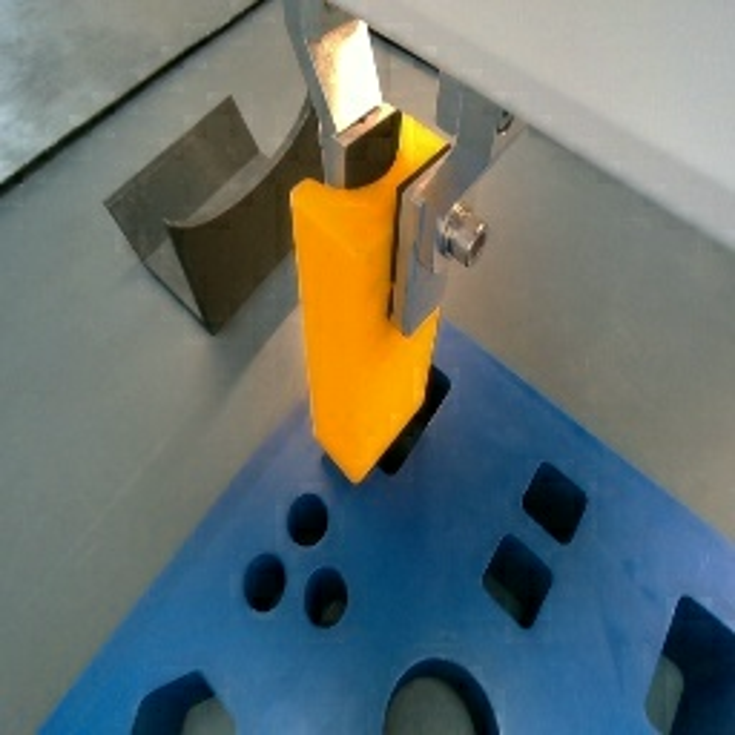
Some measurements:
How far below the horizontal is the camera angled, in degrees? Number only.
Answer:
56
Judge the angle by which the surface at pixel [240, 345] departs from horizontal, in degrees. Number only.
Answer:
0
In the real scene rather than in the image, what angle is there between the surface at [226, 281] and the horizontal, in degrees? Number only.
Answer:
89
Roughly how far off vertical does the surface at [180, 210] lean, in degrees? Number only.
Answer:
35
